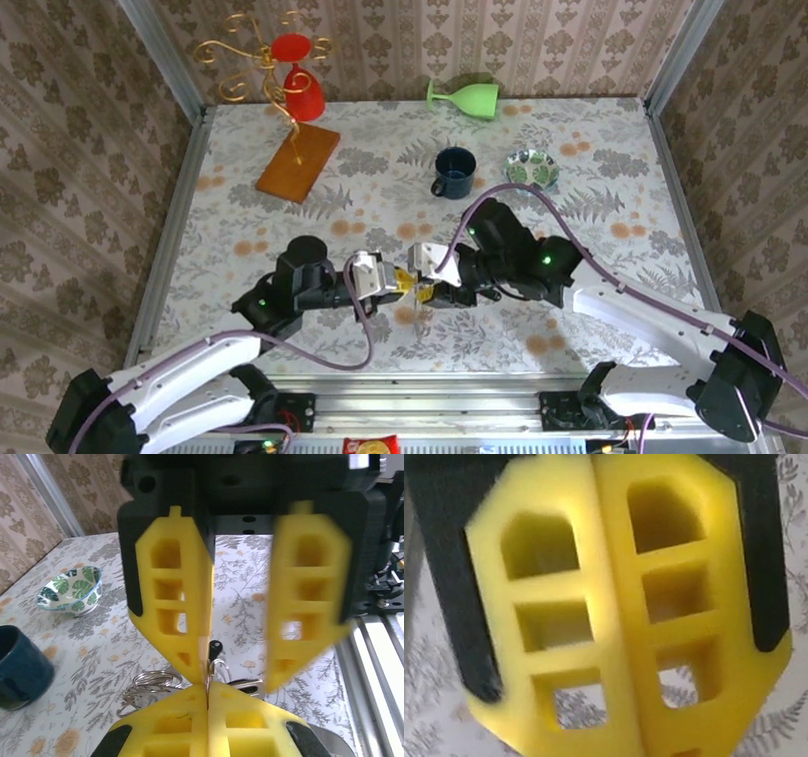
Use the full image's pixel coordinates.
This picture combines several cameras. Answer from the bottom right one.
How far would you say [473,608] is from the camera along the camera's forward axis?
0.265 ft

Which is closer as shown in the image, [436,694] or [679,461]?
[679,461]

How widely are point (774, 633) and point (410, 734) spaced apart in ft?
0.809

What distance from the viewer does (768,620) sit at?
84 mm

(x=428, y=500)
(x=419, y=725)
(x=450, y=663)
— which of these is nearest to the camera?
(x=428, y=500)

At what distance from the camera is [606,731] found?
0.083 meters

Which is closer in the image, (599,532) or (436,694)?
(599,532)

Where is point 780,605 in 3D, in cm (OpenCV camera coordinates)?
(2.7, 0.0, 8.4)

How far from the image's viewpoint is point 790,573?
14.50 inches

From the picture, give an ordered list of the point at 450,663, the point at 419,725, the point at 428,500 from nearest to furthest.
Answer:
the point at 428,500 < the point at 419,725 < the point at 450,663

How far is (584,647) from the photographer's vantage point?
81mm

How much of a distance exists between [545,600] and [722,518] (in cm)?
2.9

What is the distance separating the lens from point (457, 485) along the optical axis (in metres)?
0.079

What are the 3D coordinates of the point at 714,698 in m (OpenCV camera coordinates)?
(0.018, 0.015, 0.087)

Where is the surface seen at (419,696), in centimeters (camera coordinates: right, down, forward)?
(-10.3, 5.1, 29.4)

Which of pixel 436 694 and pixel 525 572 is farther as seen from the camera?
pixel 436 694

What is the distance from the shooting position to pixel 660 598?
0.294 feet

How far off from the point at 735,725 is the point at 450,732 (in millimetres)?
231

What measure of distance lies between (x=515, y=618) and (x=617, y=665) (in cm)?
1.7

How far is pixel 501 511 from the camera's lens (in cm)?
7.9

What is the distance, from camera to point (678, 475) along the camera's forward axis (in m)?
0.080
